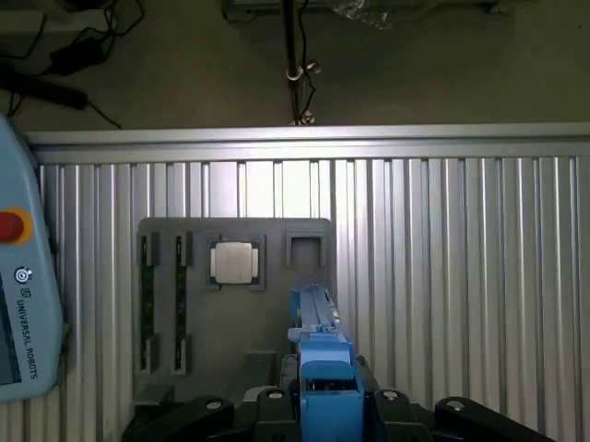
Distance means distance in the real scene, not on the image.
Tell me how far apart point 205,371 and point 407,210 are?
0.901 ft

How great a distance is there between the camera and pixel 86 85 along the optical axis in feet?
4.085

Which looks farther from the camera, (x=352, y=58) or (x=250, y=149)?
(x=352, y=58)

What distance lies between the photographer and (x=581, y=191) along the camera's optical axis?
0.389 meters

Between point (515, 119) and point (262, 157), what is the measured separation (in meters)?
1.168

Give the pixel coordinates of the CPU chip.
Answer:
[237,263]

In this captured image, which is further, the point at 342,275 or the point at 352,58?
the point at 352,58

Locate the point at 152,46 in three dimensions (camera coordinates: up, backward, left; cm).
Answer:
(62.2, -124.9, 49.3)

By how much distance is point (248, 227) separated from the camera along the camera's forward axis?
382mm

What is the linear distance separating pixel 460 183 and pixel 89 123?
126.5 centimetres

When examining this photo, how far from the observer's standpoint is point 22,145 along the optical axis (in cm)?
36.1

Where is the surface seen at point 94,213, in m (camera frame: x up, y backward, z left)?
(0.013, -0.394, 0.219)

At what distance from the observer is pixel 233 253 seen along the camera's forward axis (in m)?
0.369

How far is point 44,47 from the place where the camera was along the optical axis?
1.250 metres

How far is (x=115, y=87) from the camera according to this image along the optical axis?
1244 mm

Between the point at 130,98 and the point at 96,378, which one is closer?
the point at 96,378

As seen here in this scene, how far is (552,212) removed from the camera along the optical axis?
388 mm

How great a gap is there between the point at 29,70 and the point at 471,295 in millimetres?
1538

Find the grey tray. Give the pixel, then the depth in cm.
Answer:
(241, 326), 38.0 cm
